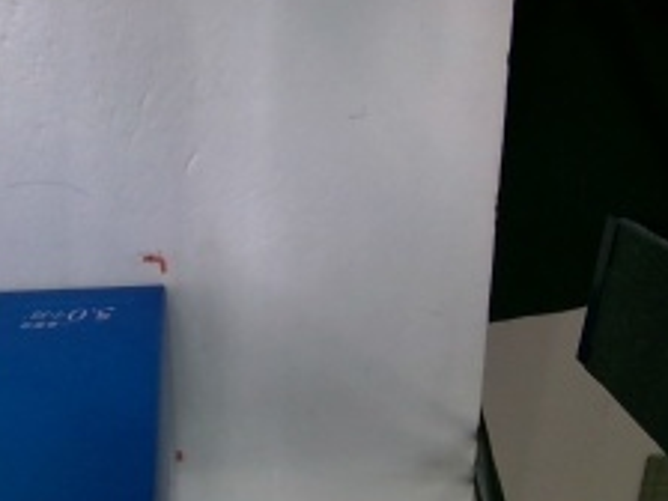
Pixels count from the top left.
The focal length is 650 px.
[INFO] point x=407, y=296 to point x=28, y=371 straight line (cm): 16.4
[INFO] distance from point x=663, y=418 to point x=621, y=424 (cm): 123.5
[INFO] point x=314, y=249 depth (cm): 27.9
[INFO] depth to point x=407, y=296 (cm): 29.6
[INFO] direct distance point x=314, y=249–point x=284, y=114 (cm): 5.9
